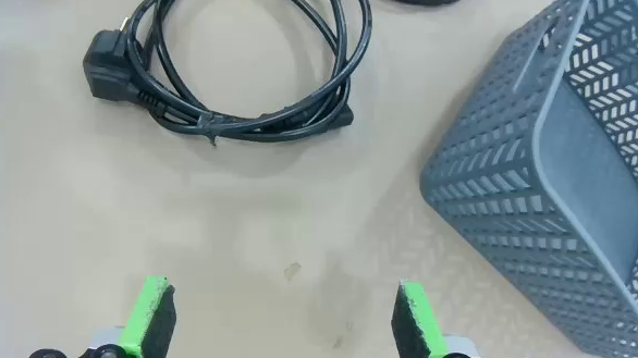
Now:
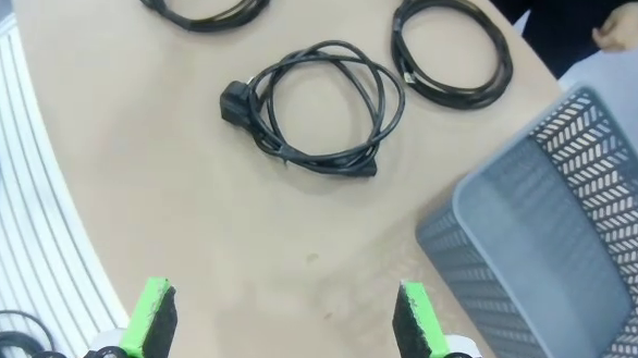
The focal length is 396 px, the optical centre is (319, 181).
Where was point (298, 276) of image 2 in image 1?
[281, 303]
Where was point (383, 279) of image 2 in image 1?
[397, 267]
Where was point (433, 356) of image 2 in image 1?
on the gripper
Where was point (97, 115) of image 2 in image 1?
out of view
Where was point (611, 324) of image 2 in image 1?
[636, 233]
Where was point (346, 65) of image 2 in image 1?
out of view
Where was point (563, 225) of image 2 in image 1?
[576, 134]
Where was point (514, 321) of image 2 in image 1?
[599, 291]
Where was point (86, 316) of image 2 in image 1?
out of view
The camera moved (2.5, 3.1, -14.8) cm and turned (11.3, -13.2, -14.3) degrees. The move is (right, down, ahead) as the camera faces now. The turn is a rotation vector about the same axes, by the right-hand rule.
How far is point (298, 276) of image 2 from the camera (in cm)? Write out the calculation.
Match in image 1: (281, 303)
Lens distortion: small
Without the rotation = (281, 303) rotated by (-11.3, 13.2, 14.3) degrees = (331, 391)
Disparity in y = 391 - 276 = 115 px
Pixels from centre = 391 - 181 = 210 px
Depth = (focal length * move down - pixels from centre * move ahead) / disparity = (396 * 3.1 - 210 * (-14.8)) / 115 = (1227.6 - (-3108)) / 115 = 4335.6 / 115 = 37.7 cm
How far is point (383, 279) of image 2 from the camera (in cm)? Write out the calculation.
Match in image 1: (397, 267)
Lens distortion: small
Without the rotation = (397, 267) rotated by (-11.3, 13.2, 14.3) degrees = (468, 395)
Disparity in y = 395 - 279 = 116 px
Pixels from centre = 395 - 181 = 214 px
Depth = (focal length * move down - pixels from centre * move ahead) / disparity = (396 * 3.1 - 214 * (-14.8)) / 116 = (1227.6 - (-3167.2)) / 116 = 4394.8 / 116 = 37.9 cm
